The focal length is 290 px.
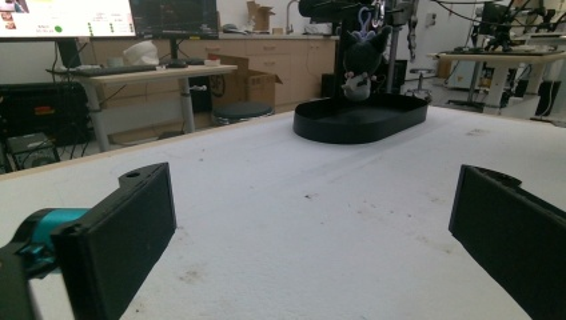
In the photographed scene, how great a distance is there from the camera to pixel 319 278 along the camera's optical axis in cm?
18.1

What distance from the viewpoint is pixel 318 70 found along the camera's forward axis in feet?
11.164

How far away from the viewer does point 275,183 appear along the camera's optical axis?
0.993 feet

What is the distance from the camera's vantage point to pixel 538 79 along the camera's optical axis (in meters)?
2.166

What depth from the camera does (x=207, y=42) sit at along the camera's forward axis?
96.28 inches

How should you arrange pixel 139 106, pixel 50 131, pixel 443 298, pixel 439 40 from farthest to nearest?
pixel 439 40 → pixel 50 131 → pixel 139 106 → pixel 443 298

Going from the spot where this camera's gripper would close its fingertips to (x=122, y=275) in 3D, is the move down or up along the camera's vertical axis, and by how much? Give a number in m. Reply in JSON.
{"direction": "down", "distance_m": 0.017}

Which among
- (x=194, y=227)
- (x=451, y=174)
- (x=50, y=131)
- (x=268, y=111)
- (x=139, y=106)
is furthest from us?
(x=50, y=131)

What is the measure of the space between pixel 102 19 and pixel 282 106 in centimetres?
195.9

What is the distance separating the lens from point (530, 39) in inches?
86.97

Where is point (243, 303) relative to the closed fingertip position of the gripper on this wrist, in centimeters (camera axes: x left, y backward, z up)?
(3.2, -5.0, -7.4)

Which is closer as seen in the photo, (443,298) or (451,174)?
(443,298)

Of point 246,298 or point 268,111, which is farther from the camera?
point 268,111

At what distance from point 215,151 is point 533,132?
1.646ft

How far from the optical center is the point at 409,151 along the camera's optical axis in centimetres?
38.4

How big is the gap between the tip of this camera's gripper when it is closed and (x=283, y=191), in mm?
174

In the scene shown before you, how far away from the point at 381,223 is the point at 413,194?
0.218 ft

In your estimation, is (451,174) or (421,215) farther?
(451,174)

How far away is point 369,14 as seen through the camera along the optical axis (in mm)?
508

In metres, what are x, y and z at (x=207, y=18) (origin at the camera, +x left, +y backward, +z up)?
(0.498, -1.898, 0.936)

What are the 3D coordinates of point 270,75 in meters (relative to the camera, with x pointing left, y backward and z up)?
(0.108, -2.426, 0.709)

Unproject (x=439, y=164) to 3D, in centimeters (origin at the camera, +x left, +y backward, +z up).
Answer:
(-18.6, -34.3, -0.6)

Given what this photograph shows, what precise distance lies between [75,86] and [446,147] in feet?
8.452

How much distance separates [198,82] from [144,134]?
613mm

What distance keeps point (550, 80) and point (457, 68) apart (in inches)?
53.79

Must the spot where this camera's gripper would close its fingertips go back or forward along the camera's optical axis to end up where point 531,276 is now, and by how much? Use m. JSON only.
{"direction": "back", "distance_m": 0.050}

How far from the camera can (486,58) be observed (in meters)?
1.738
